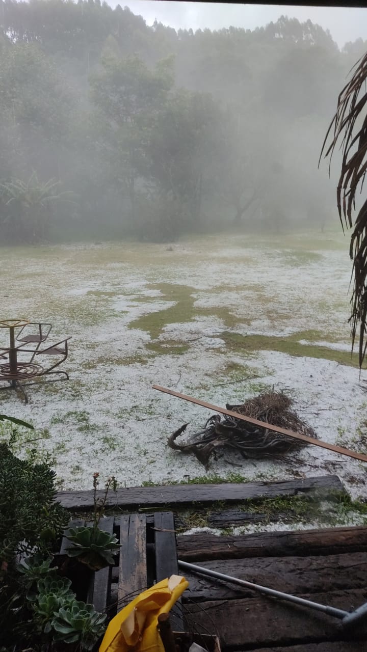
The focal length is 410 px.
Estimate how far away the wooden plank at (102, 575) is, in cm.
98.7
